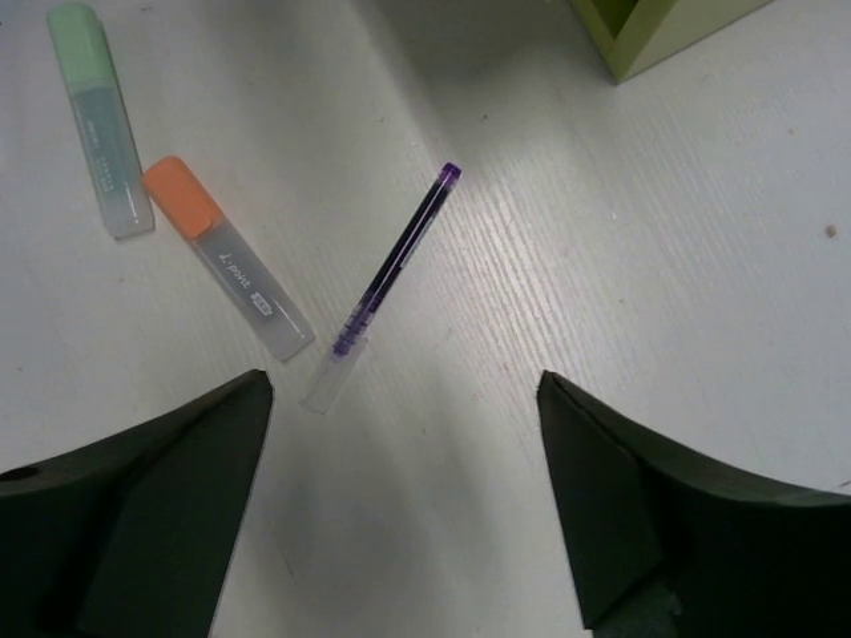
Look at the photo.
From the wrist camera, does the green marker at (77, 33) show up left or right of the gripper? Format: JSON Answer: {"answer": "left"}
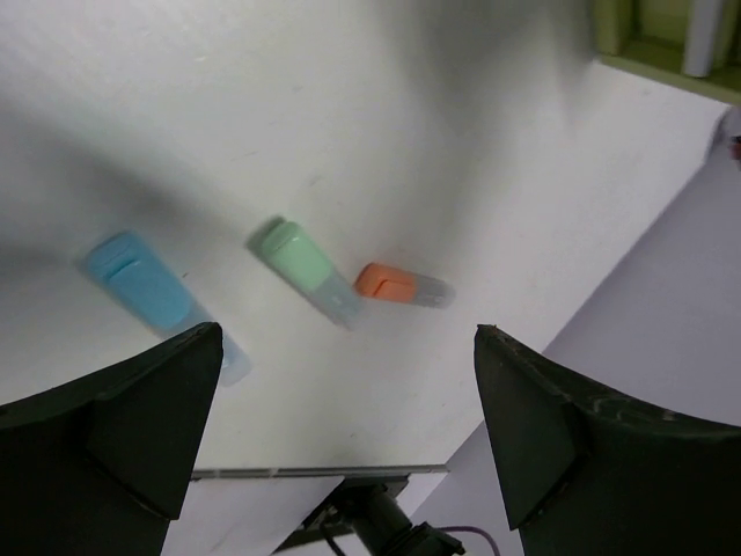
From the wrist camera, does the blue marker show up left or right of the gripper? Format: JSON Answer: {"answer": "left"}
